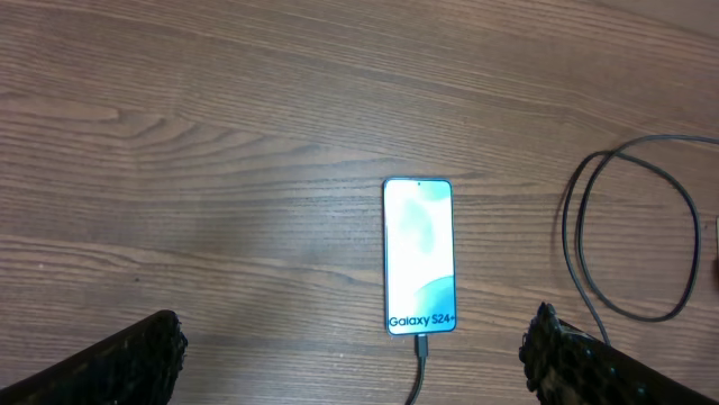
Tell me how far into the scene pixel [18, 120] sits, measured from the camera. (Unit: millimetres) Reply in plain English.

Its depth is about 314 millimetres.

Which is at less depth: pixel [488, 257] or pixel [21, 254]? Reply in plain English.

Pixel [21, 254] is the nearer one.

What's the range from the camera to pixel [560, 352], in millimetres? Reply in plain English.

Roughly 84 millimetres.

Report the depth value at pixel [404, 350]. (Unit: millimetres) Reply in plain English.

Maybe 369 millimetres.

300 millimetres: is pixel [653, 69] farther than that from the camera? Write 1 for yes and 0 for no.

1

